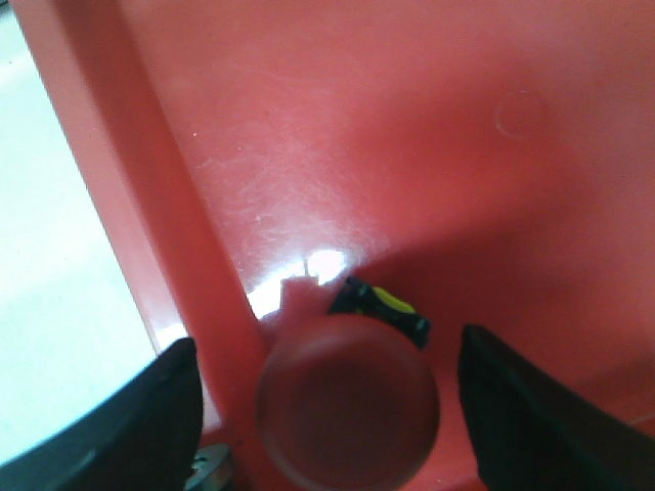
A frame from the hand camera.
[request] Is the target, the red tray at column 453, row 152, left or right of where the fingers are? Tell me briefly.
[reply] Measured against the claw, the red tray lies right.
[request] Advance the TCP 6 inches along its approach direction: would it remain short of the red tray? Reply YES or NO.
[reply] NO
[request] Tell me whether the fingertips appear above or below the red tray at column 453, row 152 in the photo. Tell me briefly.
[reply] The fingertips appear below the red tray at column 453, row 152 in the photo.
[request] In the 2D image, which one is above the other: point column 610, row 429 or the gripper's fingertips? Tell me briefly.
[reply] The gripper's fingertips appear above point column 610, row 429 in the 2D image.
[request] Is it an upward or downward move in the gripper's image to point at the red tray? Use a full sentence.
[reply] Per the wrist feed, pointing the jaws at the red tray needs a move up.
